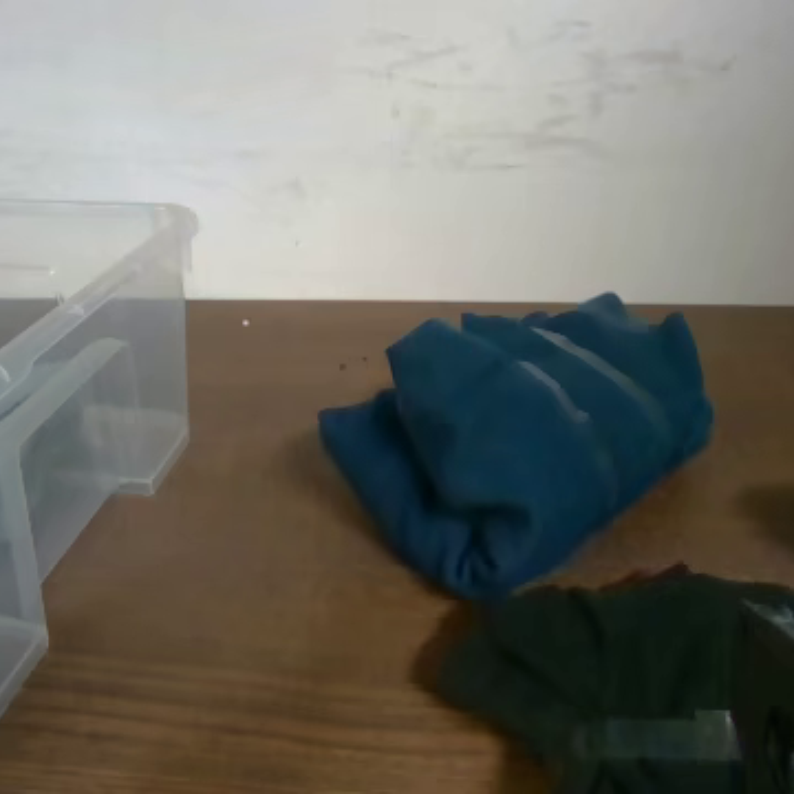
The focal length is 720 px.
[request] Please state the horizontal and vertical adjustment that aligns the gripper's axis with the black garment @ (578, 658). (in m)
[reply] The in-plane displacement from the gripper axis to the black garment @ (578, 658) amounts to 0.091 m to the right and 0.121 m down.
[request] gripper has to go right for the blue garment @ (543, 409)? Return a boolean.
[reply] true
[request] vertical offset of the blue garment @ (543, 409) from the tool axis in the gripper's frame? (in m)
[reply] For the arm to point straight at the blue garment @ (543, 409), its up/down shift in the gripper's frame is 0.061 m down.
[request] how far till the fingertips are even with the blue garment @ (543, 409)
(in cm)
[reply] Along the tool axis, the blue garment @ (543, 409) sits beyond the tool tip by 20.4 cm.
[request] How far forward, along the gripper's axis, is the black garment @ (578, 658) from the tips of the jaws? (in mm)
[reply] Ignoring sideways offset, the black garment @ (578, 658) is ahead of the fingertips along the approach axis by 122 mm.
